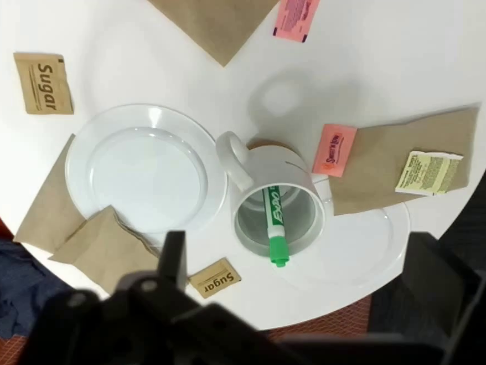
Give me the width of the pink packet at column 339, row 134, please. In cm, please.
3.7 centimetres

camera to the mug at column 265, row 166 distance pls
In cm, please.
38.6 centimetres

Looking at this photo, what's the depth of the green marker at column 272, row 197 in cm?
41.4 centimetres

